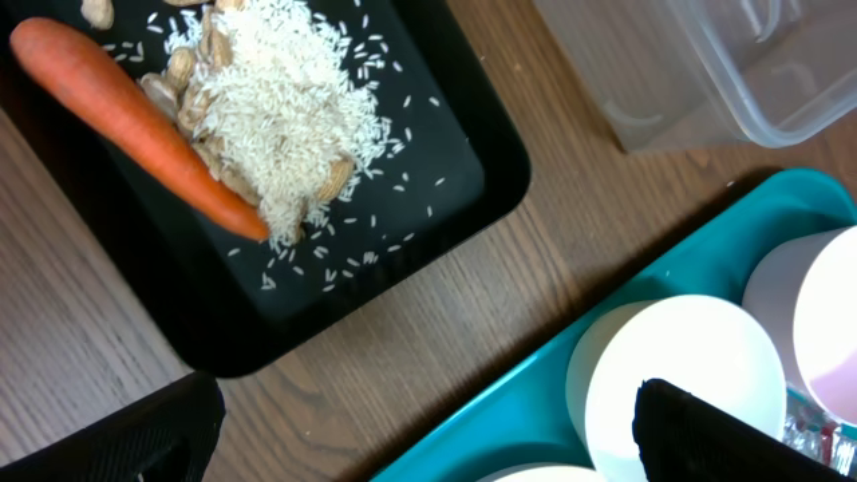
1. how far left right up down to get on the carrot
Left 6.1 inches / up 2.4 inches.
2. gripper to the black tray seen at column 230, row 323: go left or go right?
Left.
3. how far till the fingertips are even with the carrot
About 5.0 inches.
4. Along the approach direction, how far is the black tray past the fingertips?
About 4.5 inches.
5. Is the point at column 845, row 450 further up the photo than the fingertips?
No.
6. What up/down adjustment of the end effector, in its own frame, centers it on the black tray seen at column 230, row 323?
Down 2.6 inches.
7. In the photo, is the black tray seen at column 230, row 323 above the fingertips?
Yes.
